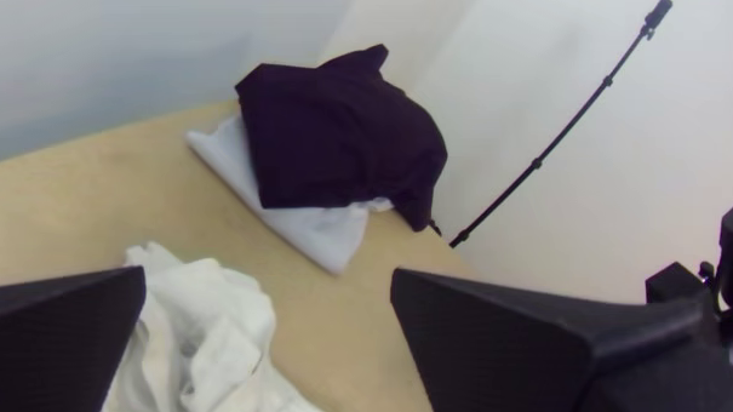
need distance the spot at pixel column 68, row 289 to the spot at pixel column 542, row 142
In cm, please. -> 177.1 cm
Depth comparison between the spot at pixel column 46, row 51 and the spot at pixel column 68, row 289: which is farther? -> The spot at pixel column 46, row 51 is further.
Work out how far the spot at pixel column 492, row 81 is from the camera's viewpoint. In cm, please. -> Maybe 164.8 cm.
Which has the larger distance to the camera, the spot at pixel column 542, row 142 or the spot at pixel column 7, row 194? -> The spot at pixel column 542, row 142 lies farther out.
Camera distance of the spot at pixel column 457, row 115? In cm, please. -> About 177.1 cm.
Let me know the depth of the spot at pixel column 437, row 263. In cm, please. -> 53.6 cm from the camera.
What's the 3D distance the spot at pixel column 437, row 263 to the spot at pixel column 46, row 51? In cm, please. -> Close to 53.8 cm.
